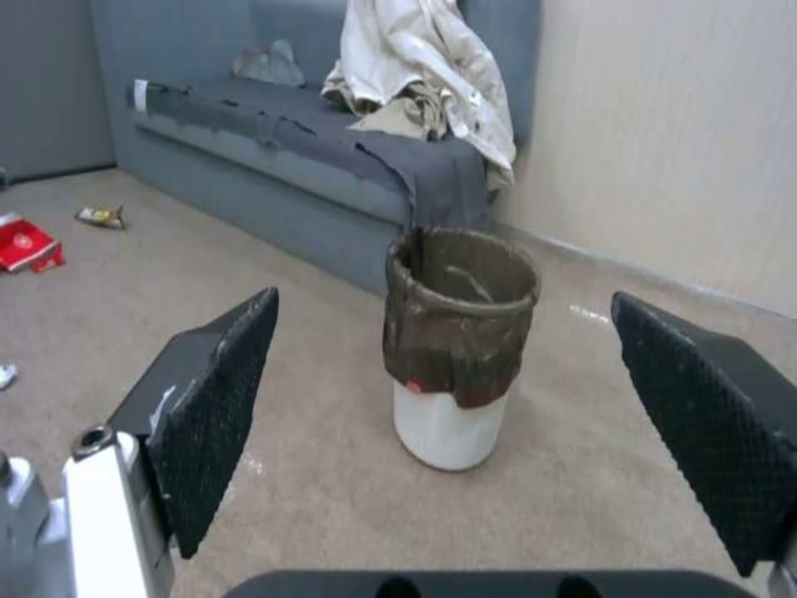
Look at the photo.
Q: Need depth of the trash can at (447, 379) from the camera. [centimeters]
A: 57.5cm
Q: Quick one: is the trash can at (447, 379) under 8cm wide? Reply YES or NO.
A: NO
